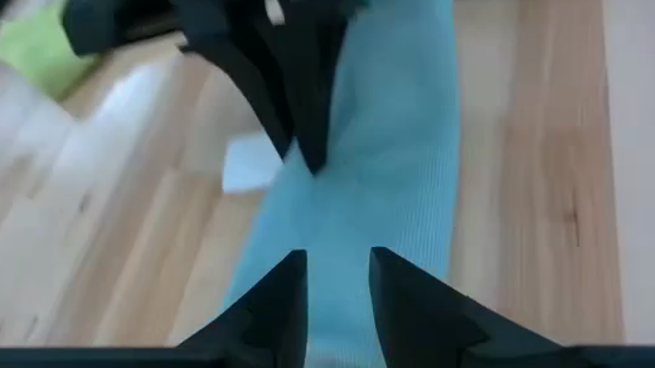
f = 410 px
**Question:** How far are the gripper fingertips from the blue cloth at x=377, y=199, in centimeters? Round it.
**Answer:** 8

